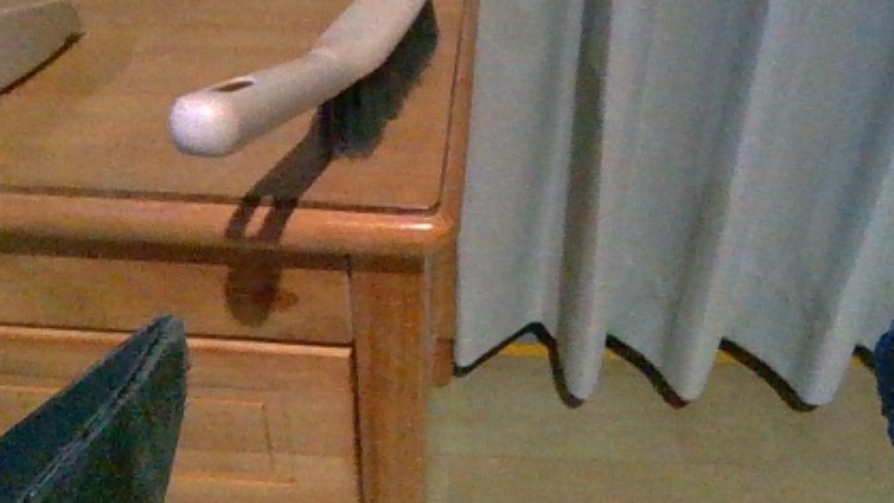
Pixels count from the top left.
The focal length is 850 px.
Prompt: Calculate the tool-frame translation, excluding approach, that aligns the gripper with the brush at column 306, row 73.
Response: 7.4 cm to the left / 8.2 cm down

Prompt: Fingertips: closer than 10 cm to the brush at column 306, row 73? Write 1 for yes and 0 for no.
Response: 0

